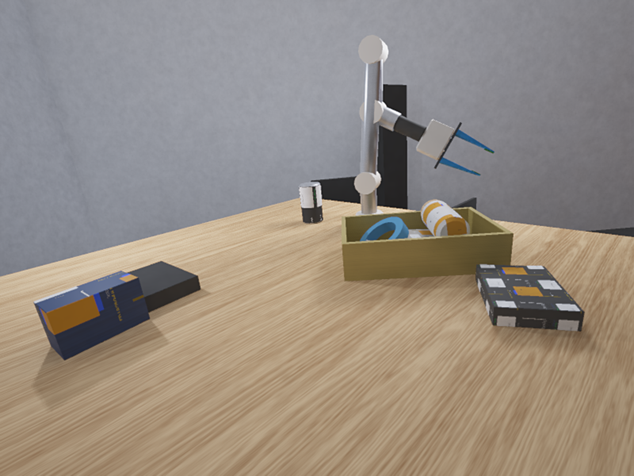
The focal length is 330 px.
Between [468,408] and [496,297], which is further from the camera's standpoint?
[496,297]

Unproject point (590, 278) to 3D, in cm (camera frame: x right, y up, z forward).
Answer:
(45.6, -6.8, 55.5)

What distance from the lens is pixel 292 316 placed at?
527 mm

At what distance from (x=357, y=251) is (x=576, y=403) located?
363 mm

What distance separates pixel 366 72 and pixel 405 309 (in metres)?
0.615

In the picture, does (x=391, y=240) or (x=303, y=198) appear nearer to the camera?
(x=391, y=240)

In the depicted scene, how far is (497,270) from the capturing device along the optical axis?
0.548 m

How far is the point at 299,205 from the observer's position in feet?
4.285

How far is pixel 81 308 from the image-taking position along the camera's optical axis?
0.479 metres

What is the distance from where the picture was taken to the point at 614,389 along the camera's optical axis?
0.338 meters

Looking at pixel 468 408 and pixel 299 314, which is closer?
pixel 468 408

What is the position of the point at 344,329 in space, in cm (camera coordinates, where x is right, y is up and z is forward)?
(4.0, -13.2, 48.1)

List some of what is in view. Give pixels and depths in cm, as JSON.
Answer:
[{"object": "box", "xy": [92, 312], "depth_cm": 49.1}, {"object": "jar", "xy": [443, 220], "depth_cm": 61.2}, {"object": "can", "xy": [311, 202], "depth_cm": 100.9}]

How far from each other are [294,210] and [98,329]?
0.810 m

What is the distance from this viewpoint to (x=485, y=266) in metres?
0.569

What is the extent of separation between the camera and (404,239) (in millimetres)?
598

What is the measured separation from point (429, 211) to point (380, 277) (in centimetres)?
18.4

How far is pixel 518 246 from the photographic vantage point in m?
0.716
